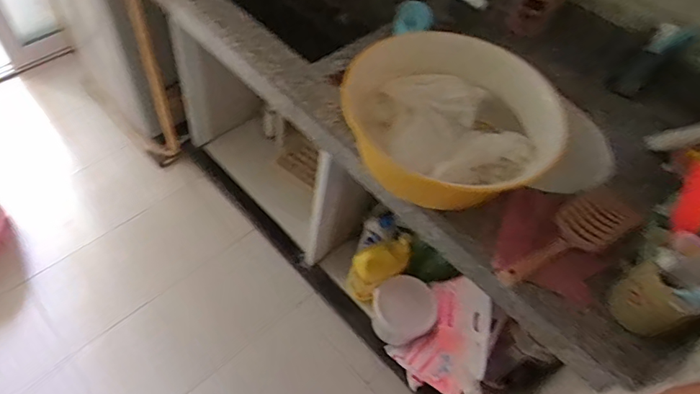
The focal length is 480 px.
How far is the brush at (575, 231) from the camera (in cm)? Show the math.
Edge pixels: (502, 283), (623, 199)
Physical size parallel to the image plane ≈ 21.4 cm
Size in pixels = √((623 − 502)² + (283 − 199)²) = 147 px
Depth = focal length × physical size / size in pixels = 480 × 21.4 / 147 = 69.9 cm
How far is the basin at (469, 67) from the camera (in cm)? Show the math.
Edge pixels: (342, 115), (567, 115)
Physical size parallel to the image plane ≈ 34.7 cm
Size in pixels = 567 − 342 = 225 px
Depth = focal length × physical size / size in pixels = 480 × 34.7 / 225 = 74.0 cm
